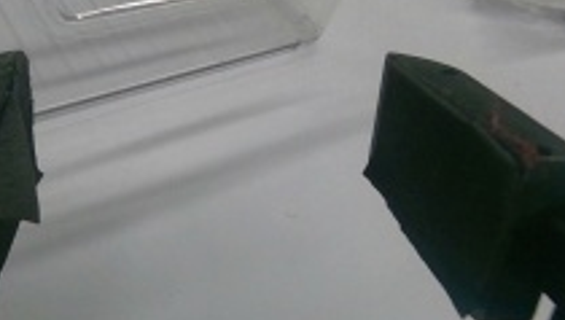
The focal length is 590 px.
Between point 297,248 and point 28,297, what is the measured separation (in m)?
0.075

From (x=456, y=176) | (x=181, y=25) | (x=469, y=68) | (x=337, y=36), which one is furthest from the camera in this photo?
(x=469, y=68)

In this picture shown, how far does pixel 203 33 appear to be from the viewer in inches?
8.21

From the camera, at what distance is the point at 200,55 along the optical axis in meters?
0.201

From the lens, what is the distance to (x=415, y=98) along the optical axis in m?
0.101

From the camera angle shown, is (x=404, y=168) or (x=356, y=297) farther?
(x=356, y=297)

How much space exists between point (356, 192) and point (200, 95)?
5.9 centimetres

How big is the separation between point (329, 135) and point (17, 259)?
11.0cm

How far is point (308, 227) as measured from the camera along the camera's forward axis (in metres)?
0.177

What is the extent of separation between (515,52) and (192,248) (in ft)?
0.632

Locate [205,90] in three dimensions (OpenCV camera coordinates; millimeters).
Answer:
(-26, -23, 193)

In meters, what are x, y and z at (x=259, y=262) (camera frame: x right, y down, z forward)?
(-0.007, 0.028, 0.163)

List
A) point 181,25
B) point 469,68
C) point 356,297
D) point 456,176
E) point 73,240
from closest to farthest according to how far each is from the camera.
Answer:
point 456,176, point 73,240, point 356,297, point 181,25, point 469,68

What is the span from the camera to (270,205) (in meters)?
0.176

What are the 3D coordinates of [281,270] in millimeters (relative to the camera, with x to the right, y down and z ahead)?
(-1, 30, 165)

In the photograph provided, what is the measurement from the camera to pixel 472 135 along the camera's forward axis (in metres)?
0.089

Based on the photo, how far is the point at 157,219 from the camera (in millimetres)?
157

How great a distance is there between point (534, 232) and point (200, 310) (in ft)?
0.286

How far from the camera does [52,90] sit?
0.166m

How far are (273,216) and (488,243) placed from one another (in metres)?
0.092

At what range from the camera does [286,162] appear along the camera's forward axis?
0.620 feet

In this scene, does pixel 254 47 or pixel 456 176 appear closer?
pixel 456 176
